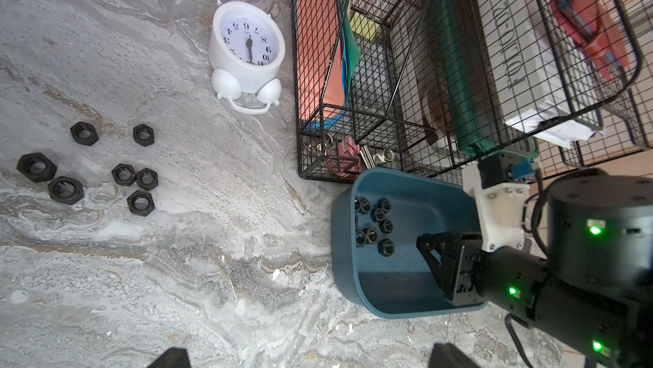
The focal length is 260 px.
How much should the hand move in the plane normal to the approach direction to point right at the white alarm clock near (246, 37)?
3.0 inches to the left, then 4.7 inches up
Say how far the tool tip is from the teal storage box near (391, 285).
approx 11.5 inches
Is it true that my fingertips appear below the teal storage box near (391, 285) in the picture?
yes
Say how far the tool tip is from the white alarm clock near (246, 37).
approx 13.1 inches
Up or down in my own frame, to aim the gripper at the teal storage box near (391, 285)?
down
